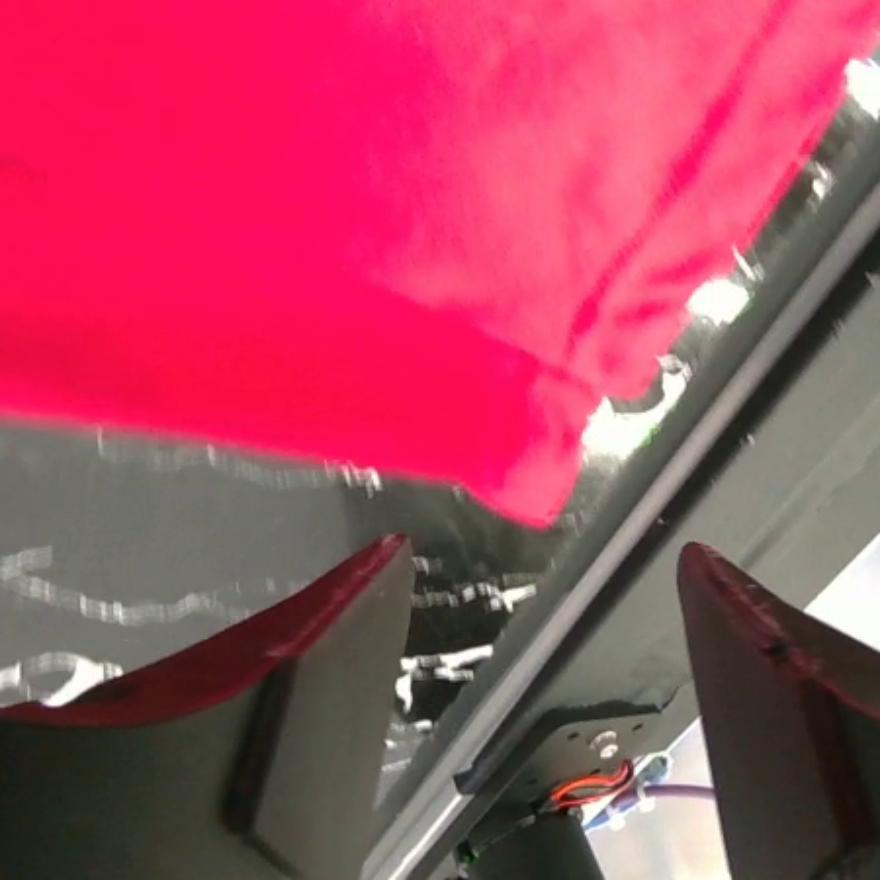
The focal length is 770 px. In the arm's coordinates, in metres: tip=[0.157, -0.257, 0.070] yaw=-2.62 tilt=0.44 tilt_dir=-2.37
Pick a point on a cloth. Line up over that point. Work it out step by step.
Cloth: at (235, 212)
Where the gripper would land: (474, 432)
Gap right in the image: about -0.037 m
Gap up in the image: about 0.054 m
Image right, in the arm's axes = (cos(yaw), sin(yaw)) = (cos(-2.62), sin(-2.62)) = (-0.867, -0.498)
Image up, in the arm's axes = (-sin(yaw), cos(yaw)) = (0.498, -0.867)
Move = gap right * image right + gap up * image up = -0.037 * (-0.867, -0.498) + 0.054 * (0.498, -0.867) = (0.059, -0.028) m
Target = tip + move = (0.157, -0.257) + (0.059, -0.028) = (0.216, -0.285) m
Length of the move = sqrt(0.059^2 + (-0.028)^2) = 0.065 m
Already lined up (within 0.02 m)? 0.065 >= 0.02, so no
